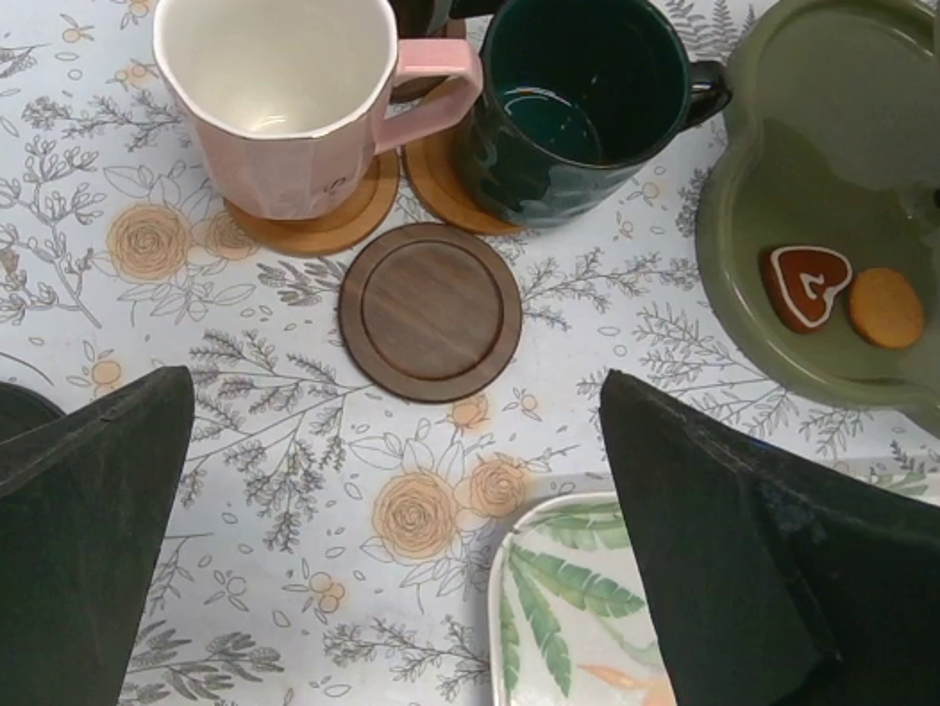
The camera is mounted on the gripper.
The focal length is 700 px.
In this wrist photo, which way must the pink mug at [277, 47] be shifted sideways to sit at the horizontal centre? right
Can you tell me which way the gripper should slide sideways to line up with the dark green mug at [594, 83]? right
quick one: in the image, would the dark green mug at [594, 83] go down or up to get to the brown coaster at [428, 297]? down
